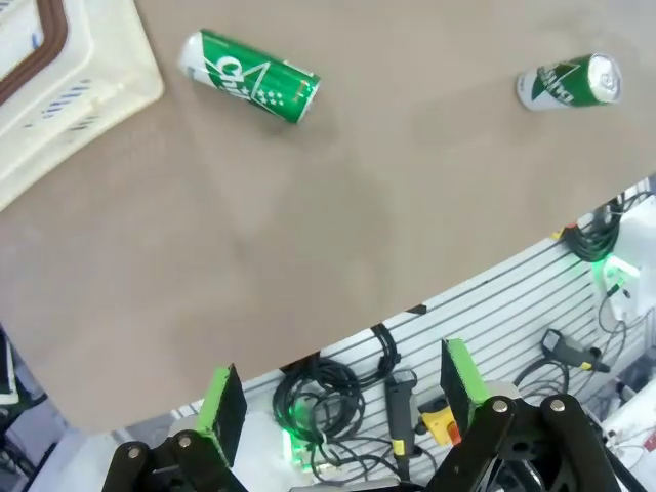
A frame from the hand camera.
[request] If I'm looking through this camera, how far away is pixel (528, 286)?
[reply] 56.4 cm
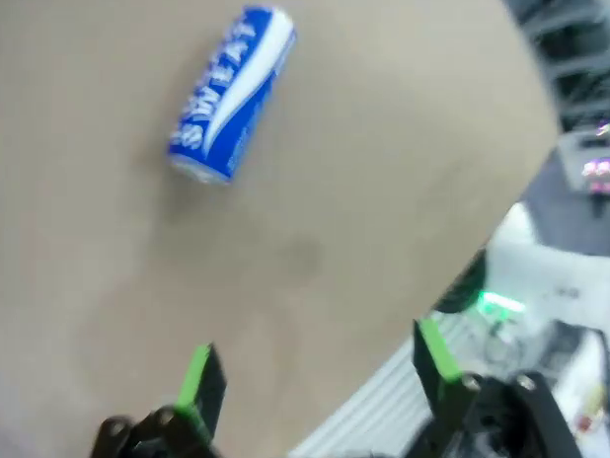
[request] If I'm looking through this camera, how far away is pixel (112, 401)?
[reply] 23.9 cm
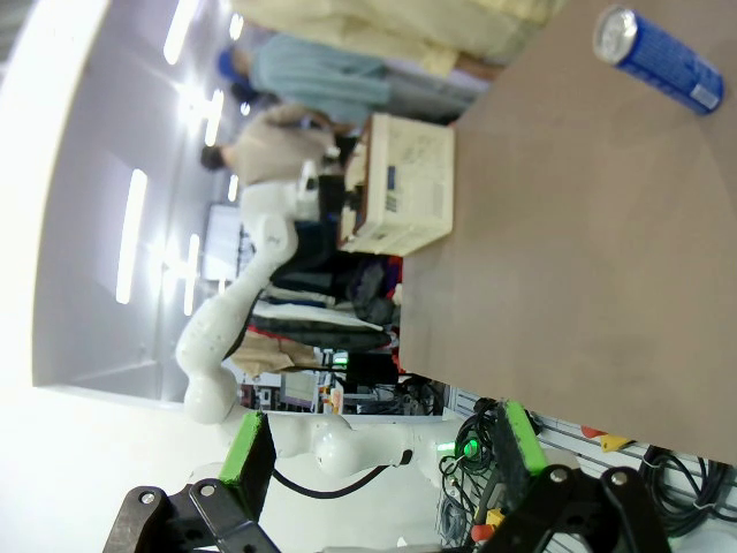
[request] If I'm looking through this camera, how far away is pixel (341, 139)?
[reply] 267.8 cm
